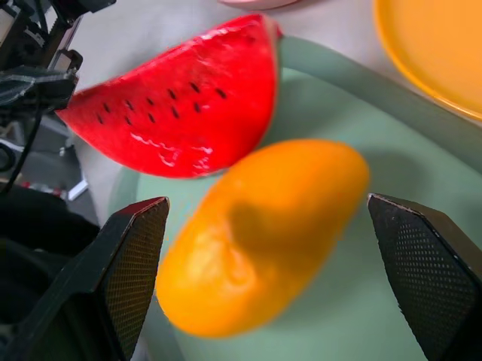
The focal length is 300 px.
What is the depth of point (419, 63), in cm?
15.8
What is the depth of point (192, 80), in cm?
15.5
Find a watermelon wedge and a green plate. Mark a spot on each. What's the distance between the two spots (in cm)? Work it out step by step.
Watermelon wedge: at (190, 112), depth ≈ 16.8 cm
Green plate: at (347, 319), depth ≈ 13.4 cm
Difference in the image plane ≈ 12.7 cm
Depth difference = 16.8 - 13.4 = 3.4 cm
Total distance = sqrt(difference in the image plane^2 + depth difference^2) = sqrt(12.7^2 + 3.4^2) = 13.1 cm
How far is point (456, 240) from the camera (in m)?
0.065
